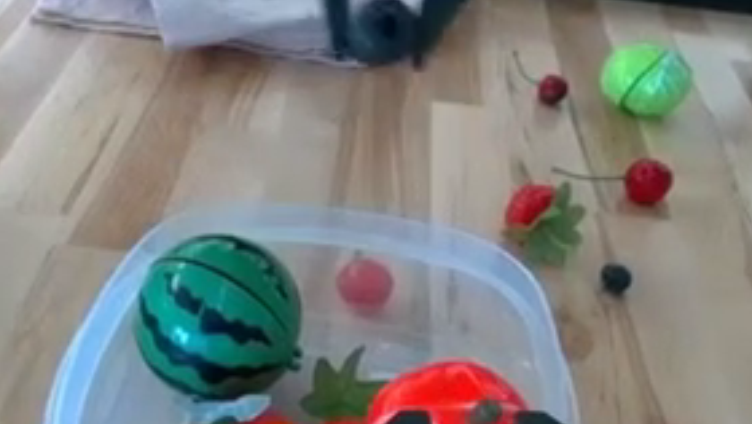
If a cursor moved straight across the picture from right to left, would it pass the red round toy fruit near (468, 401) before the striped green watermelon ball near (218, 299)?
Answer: yes
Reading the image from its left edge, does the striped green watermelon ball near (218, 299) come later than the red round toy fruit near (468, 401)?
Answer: no
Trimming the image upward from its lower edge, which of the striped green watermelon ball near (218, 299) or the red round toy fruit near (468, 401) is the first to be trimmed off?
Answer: the red round toy fruit
